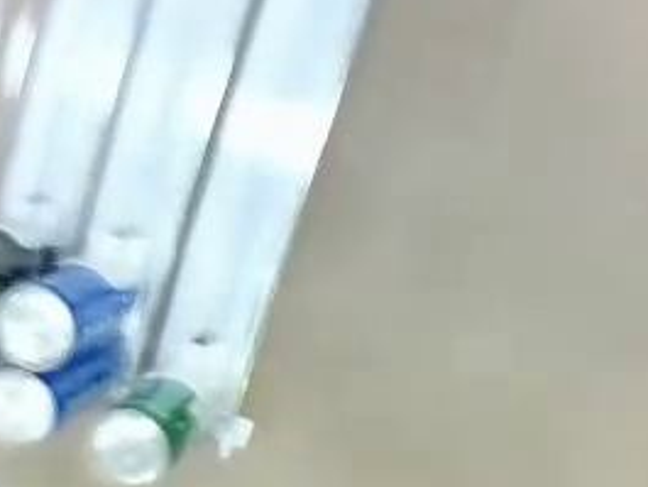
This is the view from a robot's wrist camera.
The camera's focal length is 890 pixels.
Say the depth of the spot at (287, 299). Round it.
0.61 m
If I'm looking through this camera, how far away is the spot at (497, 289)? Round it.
0.59 m
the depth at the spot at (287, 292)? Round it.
0.61 m
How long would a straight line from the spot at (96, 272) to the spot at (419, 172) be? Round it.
0.22 m
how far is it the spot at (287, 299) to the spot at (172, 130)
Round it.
0.14 m
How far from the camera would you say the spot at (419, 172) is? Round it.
0.59 m
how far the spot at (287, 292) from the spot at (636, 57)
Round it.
0.29 m
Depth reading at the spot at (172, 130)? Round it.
0.60 m
